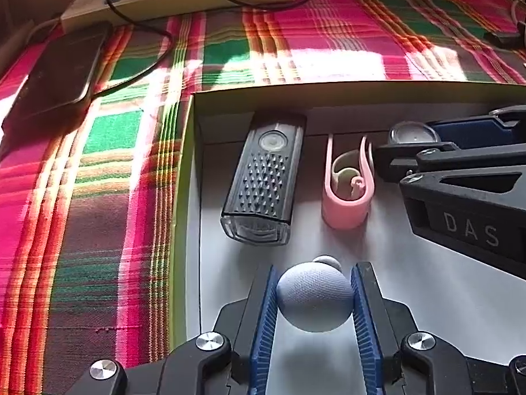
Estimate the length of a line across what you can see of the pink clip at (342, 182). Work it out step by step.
Actual size ≈ 2.1 cm
Edge pixels: (324, 181), (374, 184)
Apparent size = √((374 − 324)² + (184 − 181)²) = 50 px
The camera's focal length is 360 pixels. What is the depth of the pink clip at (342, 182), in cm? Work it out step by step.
Depth = focal length × actual size / apparent size = 360 × 2.1 / 50 = 15.1 cm
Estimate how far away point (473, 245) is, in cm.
8.4
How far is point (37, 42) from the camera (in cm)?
28.9
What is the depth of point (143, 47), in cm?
26.8
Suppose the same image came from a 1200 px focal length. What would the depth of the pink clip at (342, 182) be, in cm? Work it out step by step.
Depth = focal length × actual size / apparent size = 1200 × 2.1 / 50 = 50.4 cm
